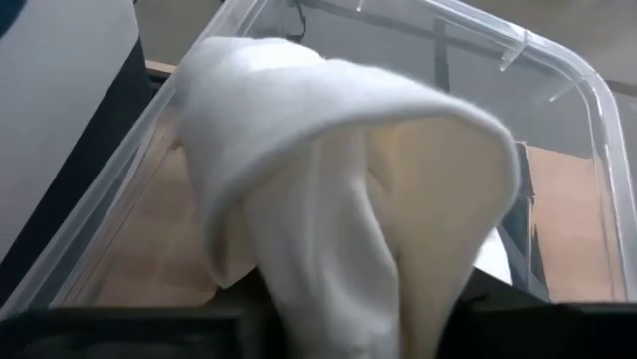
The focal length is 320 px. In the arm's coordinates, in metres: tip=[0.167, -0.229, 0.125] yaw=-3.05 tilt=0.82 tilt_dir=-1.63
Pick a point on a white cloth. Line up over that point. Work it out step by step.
White cloth: at (348, 179)
Where the gripper would land: (356, 235)
Offset right in the picture ~ -0.013 m
Offset up in the picture ~ 0.000 m
Picture right, in the arm's axes = (cos(yaw), sin(yaw)) = (cos(-3.05), sin(-3.05)) = (-0.996, -0.091)
Picture up, in the arm's axes = (-sin(yaw), cos(yaw)) = (0.091, -0.996)
Move = offset right * picture right + offset up * picture up = -0.013 * (-0.996, -0.091) + 0.000 * (0.091, -0.996) = (0.013, 0.001) m
New position = tip + move = (0.167, -0.229) + (0.013, 0.001) = (0.180, -0.228) m
Length of the move = sqrt(0.013**2 + 0.001**2) = 0.013 m
Lined up already (within 0.02 m)? 0.013 < 0.02, so yes
